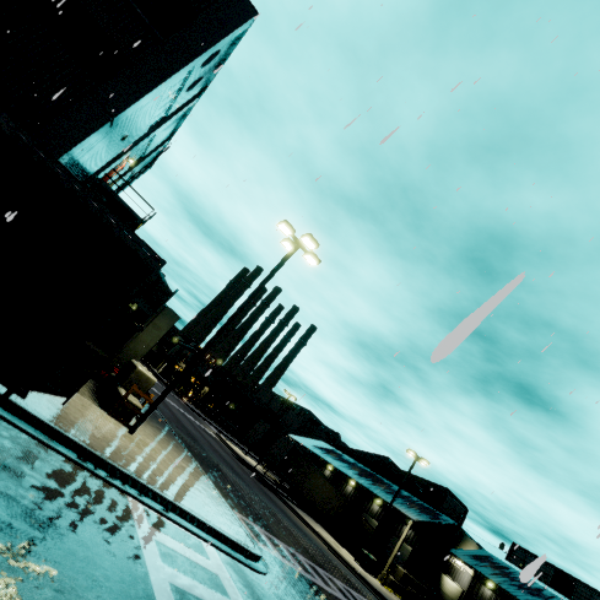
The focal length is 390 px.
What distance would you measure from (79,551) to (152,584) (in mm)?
1425

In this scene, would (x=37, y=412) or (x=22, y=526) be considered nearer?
(x=22, y=526)

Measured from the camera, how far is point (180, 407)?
164 ft

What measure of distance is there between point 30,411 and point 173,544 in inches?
167

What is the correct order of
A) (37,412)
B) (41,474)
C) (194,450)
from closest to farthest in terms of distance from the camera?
(41,474), (37,412), (194,450)

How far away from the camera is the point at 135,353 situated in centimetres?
2151

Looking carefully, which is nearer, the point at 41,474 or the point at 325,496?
the point at 41,474

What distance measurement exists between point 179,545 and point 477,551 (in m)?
41.1

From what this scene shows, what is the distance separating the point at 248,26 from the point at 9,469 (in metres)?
17.5

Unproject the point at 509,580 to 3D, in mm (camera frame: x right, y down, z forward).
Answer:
(18416, 24545, 33584)

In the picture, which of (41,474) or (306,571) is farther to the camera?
(306,571)

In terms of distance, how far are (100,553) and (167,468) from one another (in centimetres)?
748

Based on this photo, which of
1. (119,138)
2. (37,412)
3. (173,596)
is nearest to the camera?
(173,596)

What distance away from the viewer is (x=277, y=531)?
19.7m

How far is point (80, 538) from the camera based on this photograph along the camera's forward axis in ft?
20.8

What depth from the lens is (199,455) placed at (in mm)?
23883

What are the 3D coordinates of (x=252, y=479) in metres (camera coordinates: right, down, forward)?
(-3.99, 15.43, 34.25)

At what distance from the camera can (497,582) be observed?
32.5m

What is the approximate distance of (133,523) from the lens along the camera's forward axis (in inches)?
325

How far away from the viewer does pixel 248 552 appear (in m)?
11.5

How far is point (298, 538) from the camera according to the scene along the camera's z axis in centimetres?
2295

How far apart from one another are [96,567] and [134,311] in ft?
12.8

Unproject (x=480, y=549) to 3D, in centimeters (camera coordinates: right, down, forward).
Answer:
(1852, 2543, 3938)
